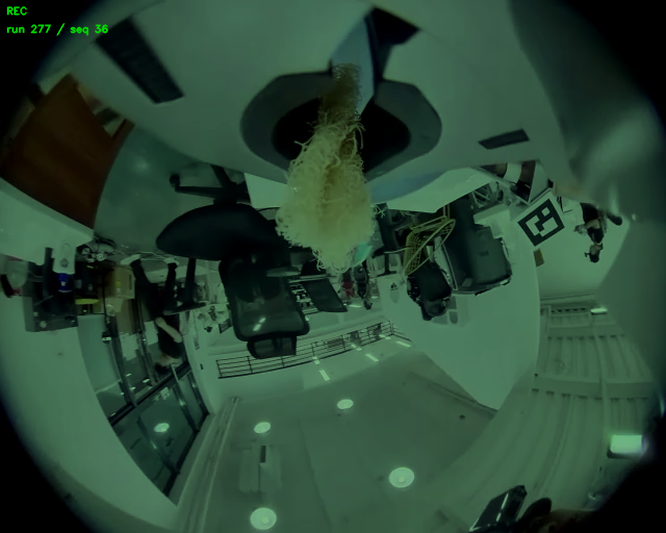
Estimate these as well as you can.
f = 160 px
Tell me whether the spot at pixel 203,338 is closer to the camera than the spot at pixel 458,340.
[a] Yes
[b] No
[b]
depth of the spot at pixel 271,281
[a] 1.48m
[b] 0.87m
[b]
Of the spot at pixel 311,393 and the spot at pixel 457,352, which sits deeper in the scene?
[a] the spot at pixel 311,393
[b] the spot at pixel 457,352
[a]
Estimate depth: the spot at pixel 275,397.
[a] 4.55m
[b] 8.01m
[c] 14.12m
[a]
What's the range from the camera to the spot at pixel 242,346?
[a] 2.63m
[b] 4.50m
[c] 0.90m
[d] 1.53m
[b]
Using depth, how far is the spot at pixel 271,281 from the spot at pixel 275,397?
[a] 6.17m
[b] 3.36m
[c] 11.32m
[a]
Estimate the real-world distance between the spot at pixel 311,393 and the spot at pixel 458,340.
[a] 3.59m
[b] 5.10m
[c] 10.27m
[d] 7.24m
[b]
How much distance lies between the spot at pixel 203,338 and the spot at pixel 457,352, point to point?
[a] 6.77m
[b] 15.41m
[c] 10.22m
[a]
